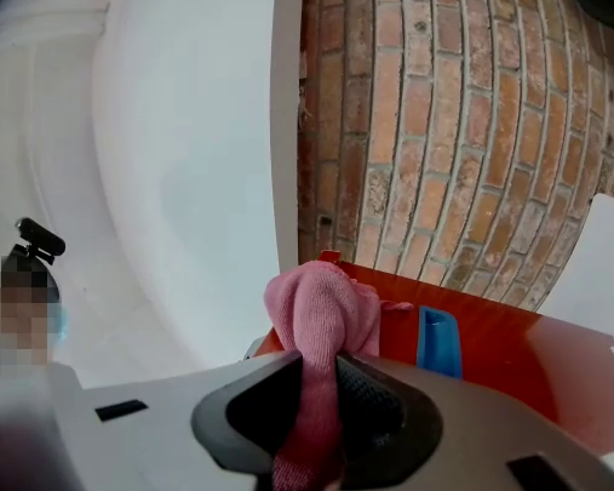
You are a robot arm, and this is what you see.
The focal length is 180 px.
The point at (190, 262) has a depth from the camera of 24.9 in.
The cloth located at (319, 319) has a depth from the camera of 3.8 in.
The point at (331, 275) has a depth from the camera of 4.1 in.
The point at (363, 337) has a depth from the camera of 4.1 in.
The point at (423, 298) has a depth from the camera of 6.5 in.
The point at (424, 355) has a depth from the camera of 4.3 in.
